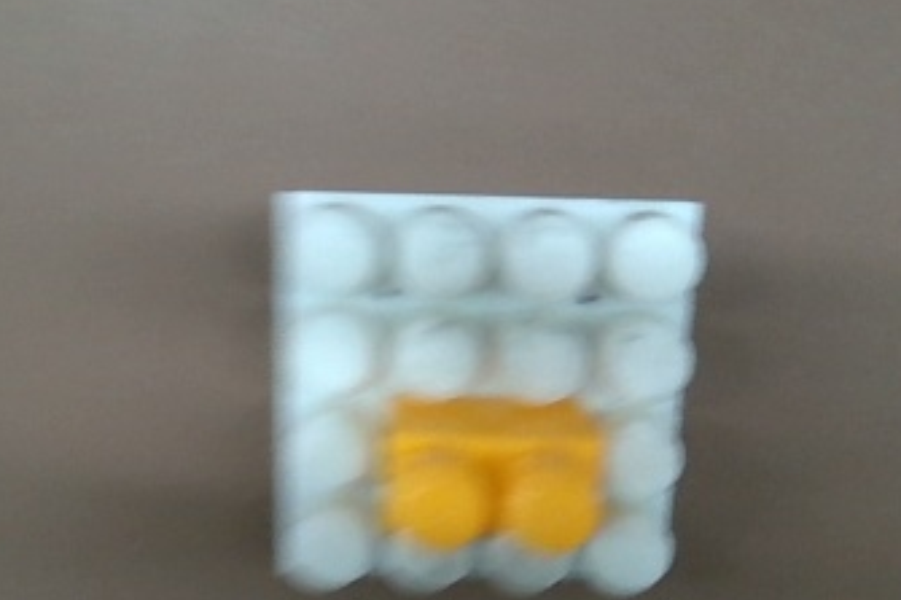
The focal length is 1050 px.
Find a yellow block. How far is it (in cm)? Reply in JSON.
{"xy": [493, 461], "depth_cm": 30.0}
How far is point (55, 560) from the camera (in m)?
0.357
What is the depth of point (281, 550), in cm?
35.6
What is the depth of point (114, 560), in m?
0.357
